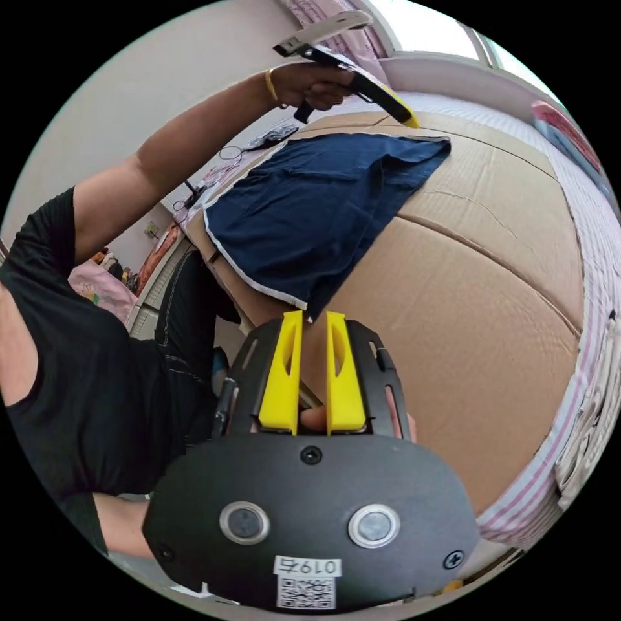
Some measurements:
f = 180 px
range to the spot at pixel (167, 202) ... 108.5 cm
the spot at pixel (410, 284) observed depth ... 23.5 cm
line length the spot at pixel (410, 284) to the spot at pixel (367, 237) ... 11.4 cm
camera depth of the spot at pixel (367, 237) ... 28.7 cm
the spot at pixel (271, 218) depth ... 44.2 cm
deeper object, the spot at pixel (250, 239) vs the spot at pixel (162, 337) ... The spot at pixel (162, 337)
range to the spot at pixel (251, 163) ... 82.2 cm
